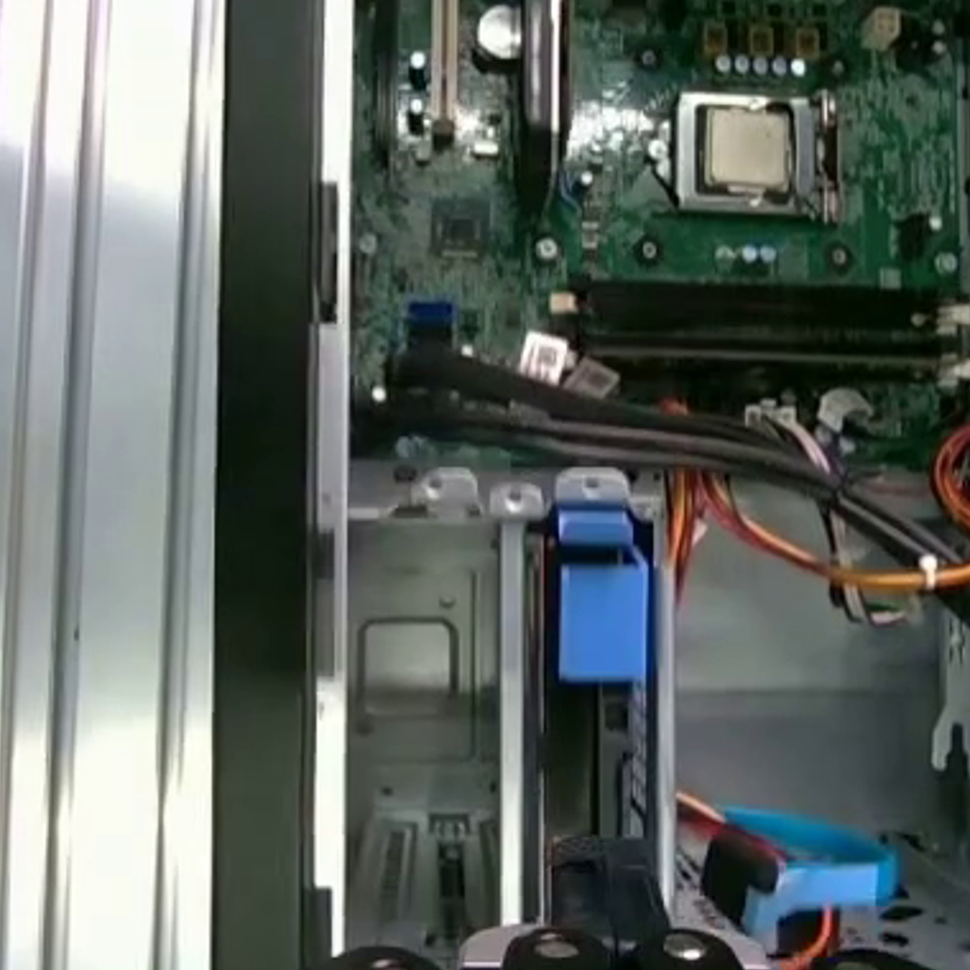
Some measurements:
the blue latch at (606, 596) broader than 9 mm
(A) Yes (B) No
=> (A)
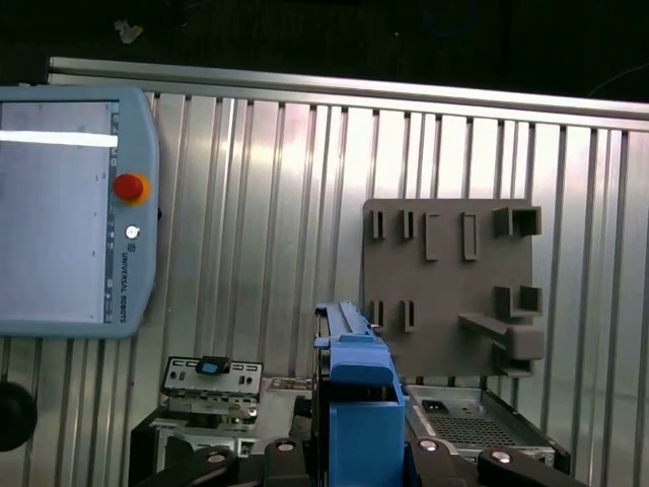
the round knob at (127, 187) broader than 15 mm
(A) Yes (B) No
=> (A)
